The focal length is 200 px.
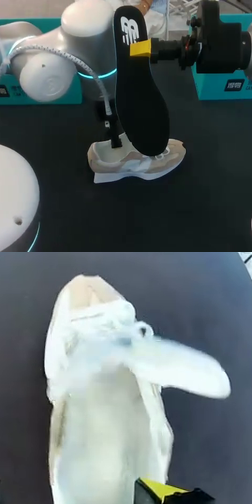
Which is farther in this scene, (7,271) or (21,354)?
(7,271)

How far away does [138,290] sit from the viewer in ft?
0.912

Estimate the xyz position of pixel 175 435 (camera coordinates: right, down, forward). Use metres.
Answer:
(0.066, 0.069, 0.240)

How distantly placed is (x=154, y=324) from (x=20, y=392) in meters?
0.195

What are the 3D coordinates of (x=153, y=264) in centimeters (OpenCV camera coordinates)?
(6.0, -19.5, 30.5)

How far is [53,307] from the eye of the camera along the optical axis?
0.777 ft

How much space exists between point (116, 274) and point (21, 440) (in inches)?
10.54

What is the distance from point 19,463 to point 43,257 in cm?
30.2

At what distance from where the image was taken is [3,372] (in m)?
0.200

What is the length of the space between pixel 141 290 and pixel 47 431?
236 mm

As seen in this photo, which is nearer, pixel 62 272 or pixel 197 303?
pixel 62 272

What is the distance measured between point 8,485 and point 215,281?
48.6cm

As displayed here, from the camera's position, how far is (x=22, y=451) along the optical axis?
185 millimetres

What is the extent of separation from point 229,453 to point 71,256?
1.259ft

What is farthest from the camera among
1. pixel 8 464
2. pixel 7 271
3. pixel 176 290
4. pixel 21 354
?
pixel 176 290

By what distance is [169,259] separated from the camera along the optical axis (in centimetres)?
32.2

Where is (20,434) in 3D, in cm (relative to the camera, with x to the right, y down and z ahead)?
(-11.5, 6.1, 18.9)

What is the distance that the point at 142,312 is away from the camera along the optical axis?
0.269m

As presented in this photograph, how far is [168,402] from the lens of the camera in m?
0.247

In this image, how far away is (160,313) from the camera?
278 millimetres

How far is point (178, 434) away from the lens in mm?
242

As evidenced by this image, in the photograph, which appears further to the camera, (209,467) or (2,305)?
(209,467)

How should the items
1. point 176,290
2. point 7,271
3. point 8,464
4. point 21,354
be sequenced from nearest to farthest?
point 8,464, point 21,354, point 7,271, point 176,290
